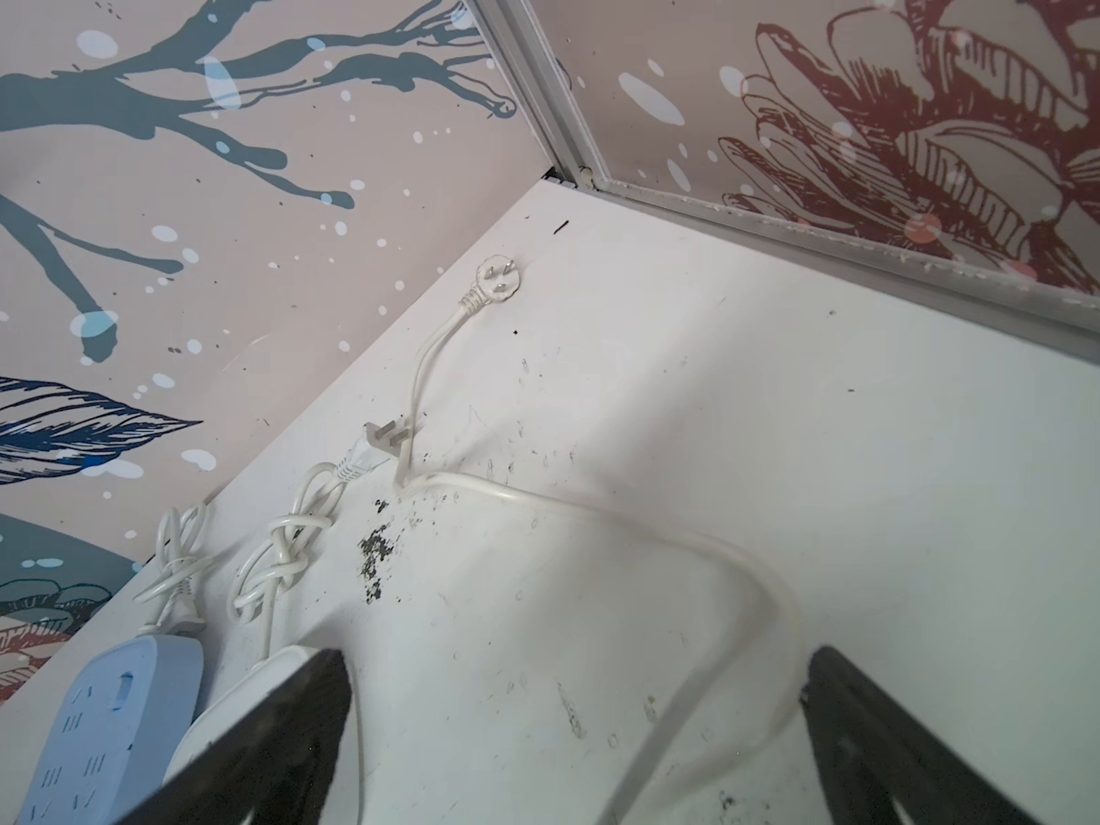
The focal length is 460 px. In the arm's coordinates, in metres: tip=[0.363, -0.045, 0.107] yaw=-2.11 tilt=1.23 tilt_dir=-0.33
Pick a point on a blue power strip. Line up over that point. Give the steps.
Blue power strip: at (127, 709)
Spot straight below the gripper: (709, 731)
Error right in the picture: about -0.317 m
Error up in the picture: about 0.025 m
Picture right, in the arm's axes = (cos(yaw), sin(yaw)) = (cos(-2.11), sin(-2.11)) = (-0.513, -0.858)
Picture up, in the arm's axes = (-sin(yaw), cos(yaw)) = (0.858, -0.513)
Move = error right * picture right + error up * picture up = -0.317 * (-0.513, -0.858) + 0.025 * (0.858, -0.513) = (0.184, 0.259) m
Target = tip + move = (0.363, -0.045) + (0.184, 0.259) = (0.547, 0.214) m
Length of the move = sqrt(0.184^2 + 0.259^2) = 0.318 m
Lined up to begin with (within 0.02 m)? 0.318 >= 0.02, so no
